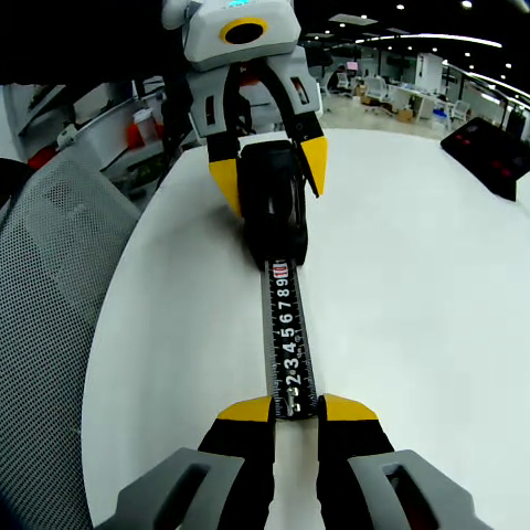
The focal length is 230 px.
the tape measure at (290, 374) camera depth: 12.3 centimeters
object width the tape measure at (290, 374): 2.5 centimeters
